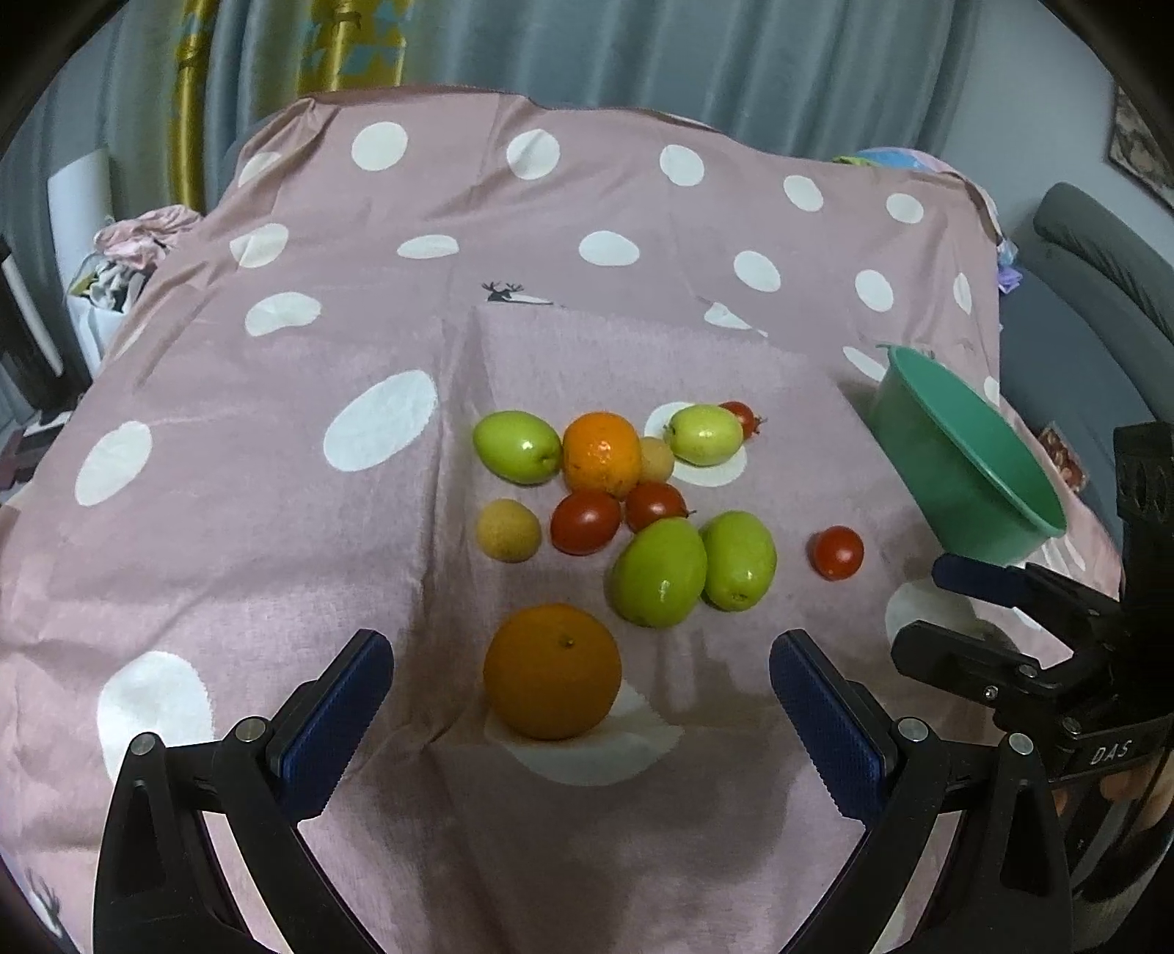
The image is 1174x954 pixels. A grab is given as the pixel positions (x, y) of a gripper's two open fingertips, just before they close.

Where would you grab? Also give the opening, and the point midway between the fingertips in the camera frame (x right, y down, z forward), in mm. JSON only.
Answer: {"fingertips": [[597, 548], [710, 622]], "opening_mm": 59, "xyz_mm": [31, 36, 190]}

